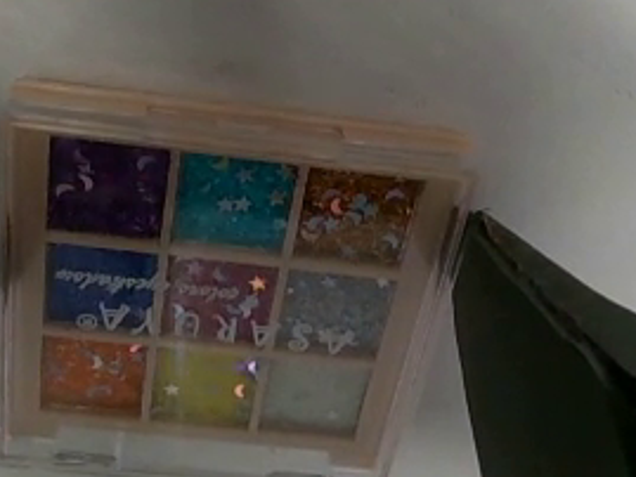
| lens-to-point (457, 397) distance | 175 mm |
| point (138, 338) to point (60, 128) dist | 41 mm |
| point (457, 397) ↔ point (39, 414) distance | 76 mm |
